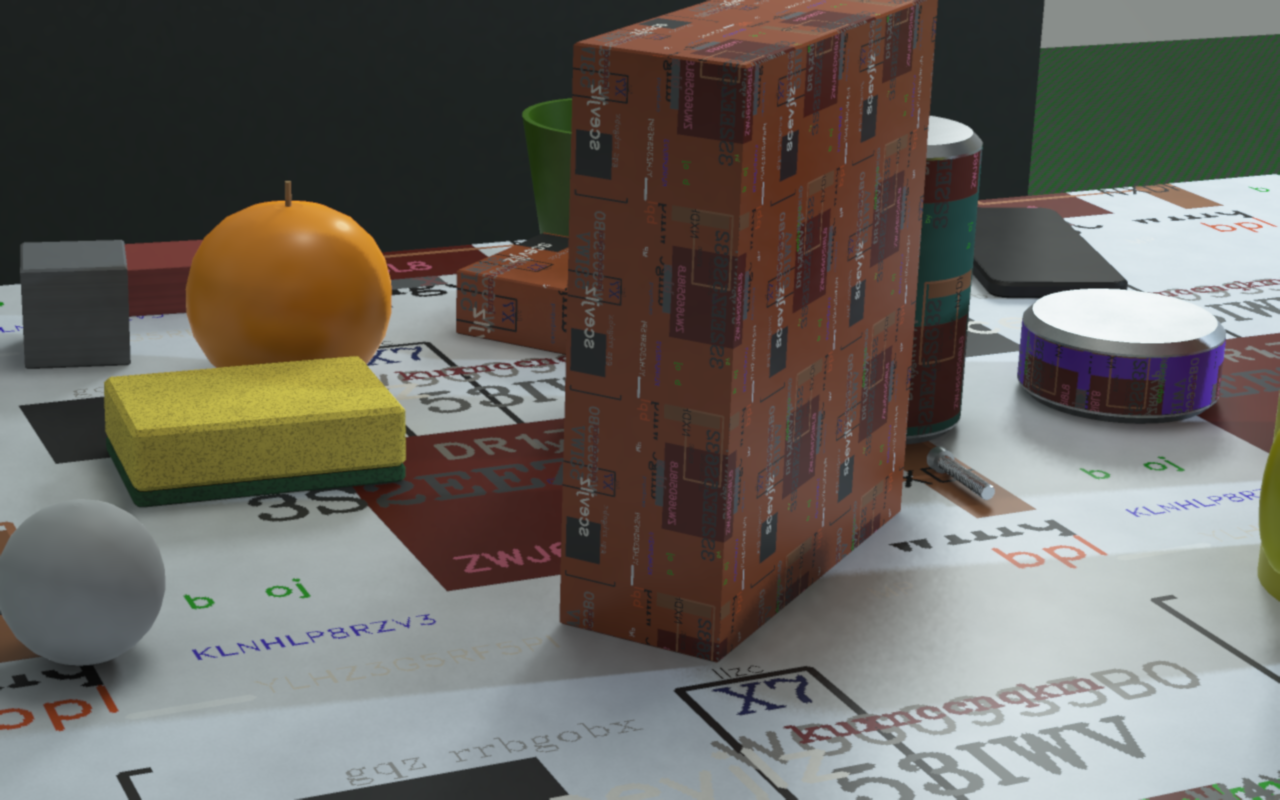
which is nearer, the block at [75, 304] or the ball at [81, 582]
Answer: The ball
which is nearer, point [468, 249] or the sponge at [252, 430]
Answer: The sponge at [252, 430]
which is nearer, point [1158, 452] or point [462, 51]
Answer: Point [1158, 452]
